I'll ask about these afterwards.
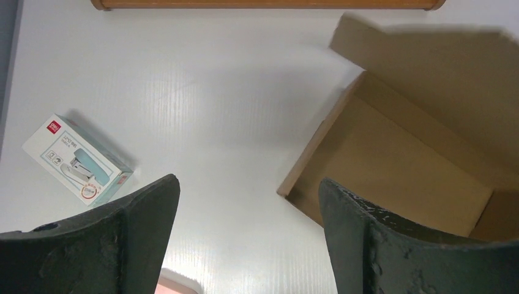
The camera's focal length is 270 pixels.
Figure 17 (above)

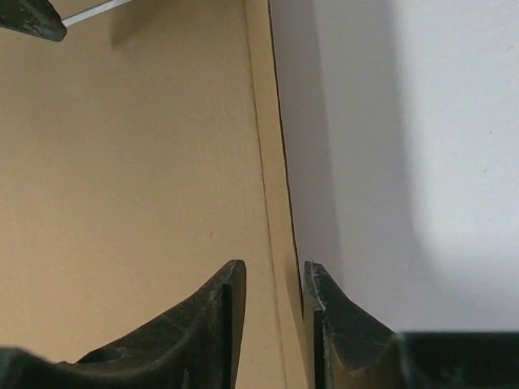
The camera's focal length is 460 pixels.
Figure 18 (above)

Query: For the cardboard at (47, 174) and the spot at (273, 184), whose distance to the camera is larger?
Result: the cardboard at (47, 174)
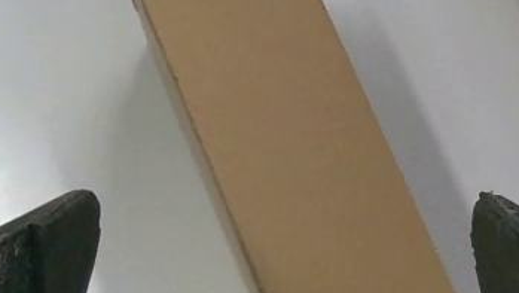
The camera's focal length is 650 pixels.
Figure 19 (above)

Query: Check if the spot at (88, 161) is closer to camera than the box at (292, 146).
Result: nope
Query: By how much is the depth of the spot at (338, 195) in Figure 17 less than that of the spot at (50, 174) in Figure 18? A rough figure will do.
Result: 16 cm
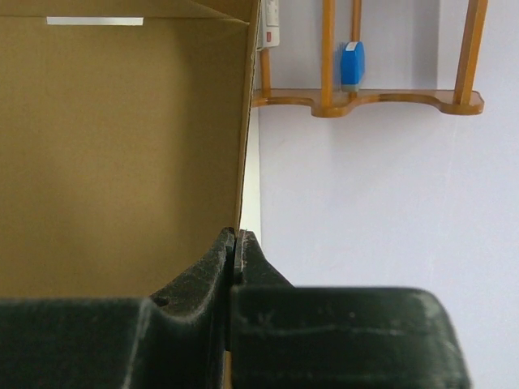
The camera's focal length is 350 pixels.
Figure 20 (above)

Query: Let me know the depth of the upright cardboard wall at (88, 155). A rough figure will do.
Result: 21 cm
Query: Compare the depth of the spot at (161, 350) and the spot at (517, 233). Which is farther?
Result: the spot at (517, 233)
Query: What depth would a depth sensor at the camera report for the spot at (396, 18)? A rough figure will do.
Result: 47 cm
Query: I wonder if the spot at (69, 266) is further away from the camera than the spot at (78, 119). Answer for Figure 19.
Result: nope
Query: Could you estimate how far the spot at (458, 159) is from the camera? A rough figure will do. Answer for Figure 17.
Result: 36 cm
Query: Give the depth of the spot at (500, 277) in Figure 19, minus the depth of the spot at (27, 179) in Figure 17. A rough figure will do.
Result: -21 cm
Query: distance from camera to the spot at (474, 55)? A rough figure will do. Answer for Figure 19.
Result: 43 cm
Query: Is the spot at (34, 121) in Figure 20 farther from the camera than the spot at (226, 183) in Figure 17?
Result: nope
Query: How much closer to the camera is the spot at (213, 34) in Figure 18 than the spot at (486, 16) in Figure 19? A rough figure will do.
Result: 22 cm
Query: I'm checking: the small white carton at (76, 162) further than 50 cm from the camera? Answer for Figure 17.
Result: nope
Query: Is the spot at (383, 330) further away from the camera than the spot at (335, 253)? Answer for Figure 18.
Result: nope
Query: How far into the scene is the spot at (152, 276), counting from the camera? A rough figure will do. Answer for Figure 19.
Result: 39 cm
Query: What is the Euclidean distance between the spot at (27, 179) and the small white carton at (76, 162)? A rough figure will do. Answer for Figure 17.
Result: 9 cm
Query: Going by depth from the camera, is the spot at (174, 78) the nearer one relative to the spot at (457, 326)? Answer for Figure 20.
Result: yep
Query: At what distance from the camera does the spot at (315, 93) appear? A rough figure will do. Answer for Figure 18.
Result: 19 cm
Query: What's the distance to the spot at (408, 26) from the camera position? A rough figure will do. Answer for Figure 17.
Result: 40 cm
